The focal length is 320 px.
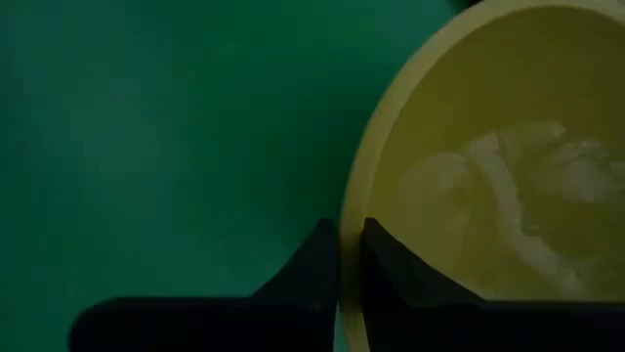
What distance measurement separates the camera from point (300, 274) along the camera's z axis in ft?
0.219

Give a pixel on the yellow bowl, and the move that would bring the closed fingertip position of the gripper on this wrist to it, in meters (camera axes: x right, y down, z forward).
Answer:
[508,167], offset (0.073, -0.023, 0.027)

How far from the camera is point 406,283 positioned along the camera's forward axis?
6.4 cm

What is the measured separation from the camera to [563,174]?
0.136m

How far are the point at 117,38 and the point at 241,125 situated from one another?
0.222ft

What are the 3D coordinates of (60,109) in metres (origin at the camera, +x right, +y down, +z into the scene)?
(-0.115, -0.031, 0.142)

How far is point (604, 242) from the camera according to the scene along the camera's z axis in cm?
13.6

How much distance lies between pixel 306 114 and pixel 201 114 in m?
0.053

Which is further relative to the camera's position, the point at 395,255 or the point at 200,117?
the point at 200,117

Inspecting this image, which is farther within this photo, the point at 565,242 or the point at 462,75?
the point at 565,242

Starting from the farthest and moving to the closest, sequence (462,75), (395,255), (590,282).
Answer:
(590,282), (462,75), (395,255)

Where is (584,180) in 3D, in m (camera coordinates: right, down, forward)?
(0.116, 0.001, 0.136)

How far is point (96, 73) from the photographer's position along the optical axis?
14.4 centimetres

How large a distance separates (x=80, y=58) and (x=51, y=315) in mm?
119

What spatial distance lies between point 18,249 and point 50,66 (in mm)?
84

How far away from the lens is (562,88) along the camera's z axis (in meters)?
0.126

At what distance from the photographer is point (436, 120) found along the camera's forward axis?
0.123 m

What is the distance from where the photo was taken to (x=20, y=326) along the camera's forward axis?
14.5 cm
